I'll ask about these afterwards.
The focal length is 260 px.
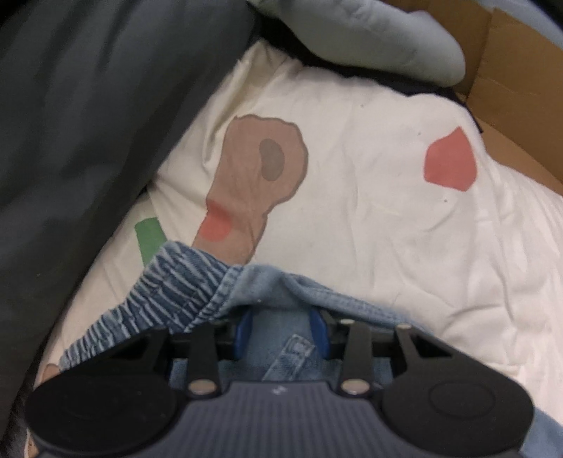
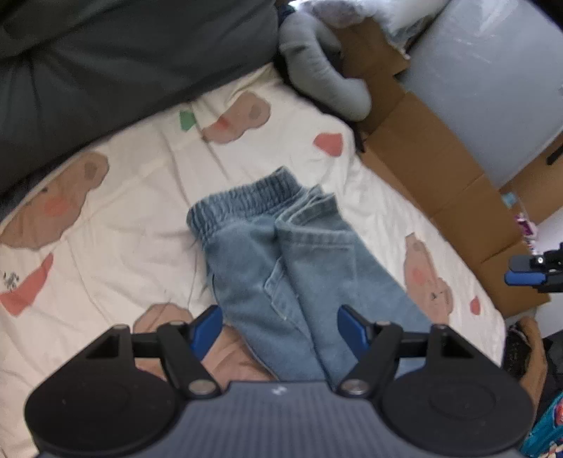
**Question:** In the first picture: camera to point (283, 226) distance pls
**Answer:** 18.2 cm

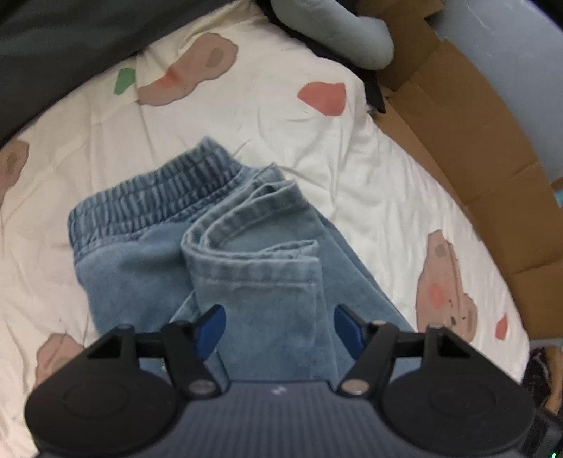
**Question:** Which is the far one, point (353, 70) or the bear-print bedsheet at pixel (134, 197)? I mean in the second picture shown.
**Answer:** Point (353, 70)

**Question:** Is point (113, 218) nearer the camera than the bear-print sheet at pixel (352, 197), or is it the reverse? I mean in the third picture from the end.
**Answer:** The bear-print sheet at pixel (352, 197)

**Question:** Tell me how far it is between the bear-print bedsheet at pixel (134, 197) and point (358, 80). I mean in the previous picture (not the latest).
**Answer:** 56.7 cm

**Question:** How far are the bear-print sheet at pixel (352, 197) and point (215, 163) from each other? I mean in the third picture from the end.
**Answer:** 11.2 cm

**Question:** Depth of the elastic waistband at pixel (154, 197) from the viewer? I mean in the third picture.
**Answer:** 17.2 cm

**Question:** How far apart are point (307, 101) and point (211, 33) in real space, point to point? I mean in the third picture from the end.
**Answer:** 11.2 cm

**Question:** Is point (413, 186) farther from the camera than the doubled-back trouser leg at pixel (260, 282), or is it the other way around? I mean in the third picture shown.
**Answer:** Point (413, 186)

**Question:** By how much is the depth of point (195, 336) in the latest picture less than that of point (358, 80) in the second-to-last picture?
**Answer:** 43.7 cm

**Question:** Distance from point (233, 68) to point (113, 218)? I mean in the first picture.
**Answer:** 17.9 cm

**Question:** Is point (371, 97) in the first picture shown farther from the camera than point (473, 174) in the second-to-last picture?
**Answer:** No

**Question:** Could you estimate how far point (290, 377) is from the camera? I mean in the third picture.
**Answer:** 17.7 cm

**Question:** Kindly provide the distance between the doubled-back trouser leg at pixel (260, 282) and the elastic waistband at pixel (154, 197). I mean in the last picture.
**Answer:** 9.9 cm

